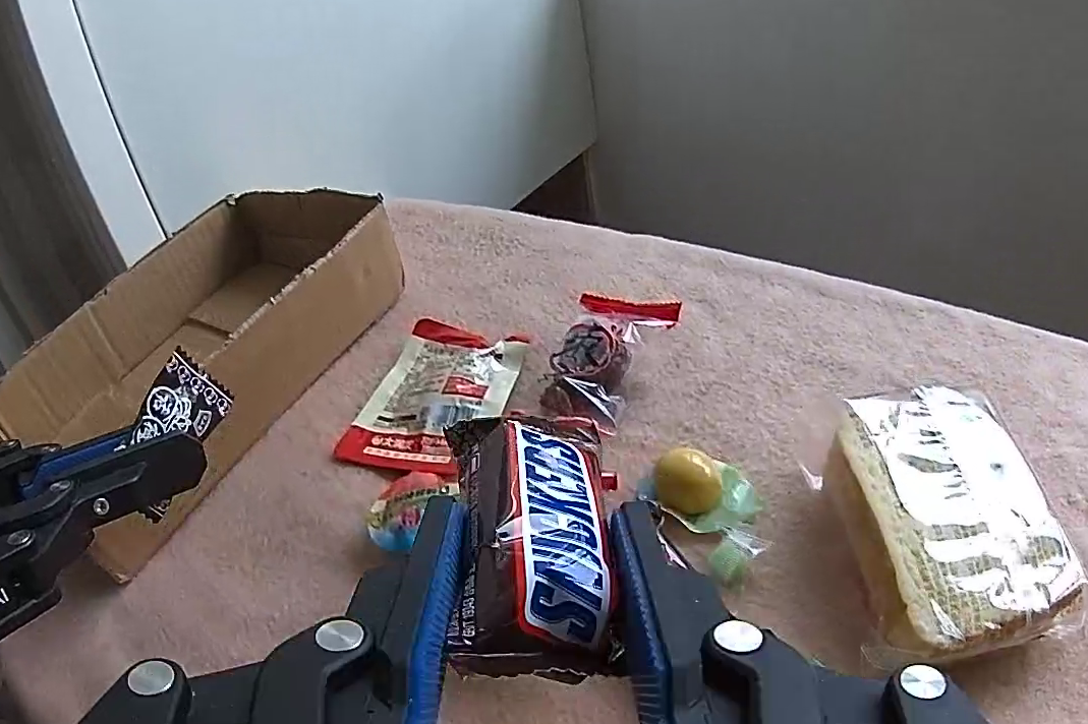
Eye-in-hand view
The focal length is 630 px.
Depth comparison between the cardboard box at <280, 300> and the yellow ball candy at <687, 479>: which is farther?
the cardboard box
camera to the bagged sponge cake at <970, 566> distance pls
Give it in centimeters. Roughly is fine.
16 cm
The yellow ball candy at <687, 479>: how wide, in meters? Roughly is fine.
0.03 m
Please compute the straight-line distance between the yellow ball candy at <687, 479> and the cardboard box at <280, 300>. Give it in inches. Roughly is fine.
8 in
